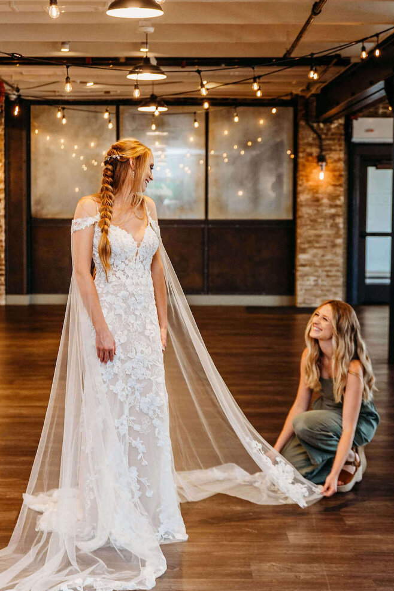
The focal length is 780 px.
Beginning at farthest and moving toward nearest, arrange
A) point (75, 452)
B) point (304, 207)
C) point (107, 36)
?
point (304, 207) → point (107, 36) → point (75, 452)

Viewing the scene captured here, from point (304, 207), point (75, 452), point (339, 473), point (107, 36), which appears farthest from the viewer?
point (304, 207)

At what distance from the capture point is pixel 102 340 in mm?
3096

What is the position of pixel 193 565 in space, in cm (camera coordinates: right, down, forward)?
(-1, 101, 290)

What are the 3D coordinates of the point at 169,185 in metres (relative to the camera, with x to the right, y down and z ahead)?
(-0.45, -1.77, 12.56)

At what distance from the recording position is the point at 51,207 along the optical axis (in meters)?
12.5

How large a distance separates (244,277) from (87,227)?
9.70 meters

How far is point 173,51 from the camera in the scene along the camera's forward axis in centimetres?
923

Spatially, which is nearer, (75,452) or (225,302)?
(75,452)

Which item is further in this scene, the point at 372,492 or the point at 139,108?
the point at 139,108

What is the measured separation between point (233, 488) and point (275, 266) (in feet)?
29.9

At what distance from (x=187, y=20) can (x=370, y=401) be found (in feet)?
15.7

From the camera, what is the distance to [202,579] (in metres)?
2.78

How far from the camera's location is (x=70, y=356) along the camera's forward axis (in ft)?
10.4

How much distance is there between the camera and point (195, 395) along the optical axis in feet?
11.6

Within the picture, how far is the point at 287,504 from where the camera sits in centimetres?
358

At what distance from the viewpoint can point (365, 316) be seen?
11.2m

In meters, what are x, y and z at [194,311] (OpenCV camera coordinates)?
(-0.04, 0.25, 11.85)

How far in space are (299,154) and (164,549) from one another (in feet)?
32.2

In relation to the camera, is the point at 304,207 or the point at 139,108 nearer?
the point at 139,108

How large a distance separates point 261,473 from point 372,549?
819 mm

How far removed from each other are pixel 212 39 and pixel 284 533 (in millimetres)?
6269

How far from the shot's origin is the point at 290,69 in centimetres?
1016
